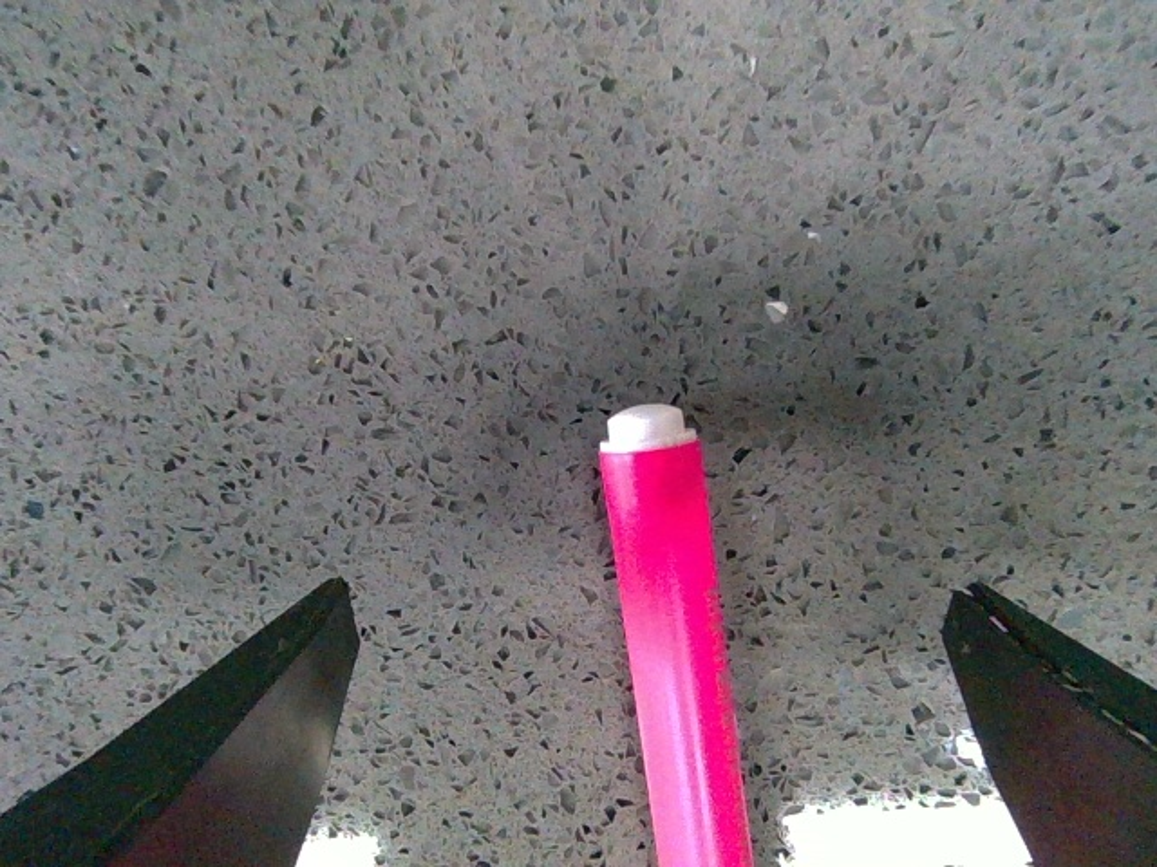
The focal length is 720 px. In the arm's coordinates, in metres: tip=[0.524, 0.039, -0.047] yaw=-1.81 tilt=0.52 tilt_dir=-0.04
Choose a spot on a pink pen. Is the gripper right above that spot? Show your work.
Pink pen: pixel (673, 633)
Going straight down, the gripper lands at: (637, 592)
Gap right in the picture: about 0.006 m
Gap up in the picture: about -0.006 m
Picture right, in the arm's axes = (cos(yaw), sin(yaw)) = (cos(-1.81), sin(-1.81)) = (-0.237, -0.972)
Picture up, in the arm's axes = (-sin(yaw), cos(yaw)) = (0.972, -0.237)
Move = gap right * picture right + gap up * picture up = 0.006 * (-0.237, -0.972) + (-0.006) * (0.972, -0.237) = (-0.007, -0.004) m
New position = tip + move = (0.524, 0.039) + (-0.007, -0.004) = (0.517, 0.035) m
Length of the move = sqrt((-0.007)^2 + (-0.004)^2) = 0.008 m
Lined up (within 0.02 m)? 0.008 < 0.02, so yes
